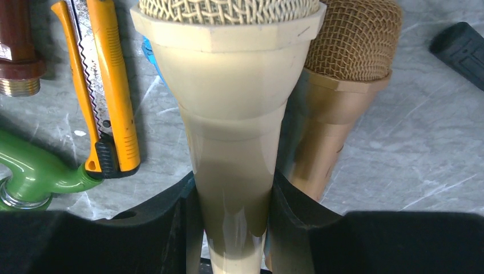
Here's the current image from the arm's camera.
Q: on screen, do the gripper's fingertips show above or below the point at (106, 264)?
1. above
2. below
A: 1. above
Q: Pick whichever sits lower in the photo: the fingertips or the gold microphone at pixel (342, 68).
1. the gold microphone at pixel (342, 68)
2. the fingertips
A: 2. the fingertips
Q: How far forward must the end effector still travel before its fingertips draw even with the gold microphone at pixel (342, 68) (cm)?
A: 0.8 centimeters
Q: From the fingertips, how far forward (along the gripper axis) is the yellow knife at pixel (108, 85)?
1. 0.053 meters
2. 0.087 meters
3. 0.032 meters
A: 3. 0.032 meters
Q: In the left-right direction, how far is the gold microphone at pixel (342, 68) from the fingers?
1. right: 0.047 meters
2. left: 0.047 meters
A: 1. right: 0.047 meters
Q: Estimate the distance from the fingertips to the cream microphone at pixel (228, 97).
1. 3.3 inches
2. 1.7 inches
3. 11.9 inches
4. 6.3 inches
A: 1. 3.3 inches
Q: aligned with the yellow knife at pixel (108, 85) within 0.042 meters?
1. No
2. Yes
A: 1. No
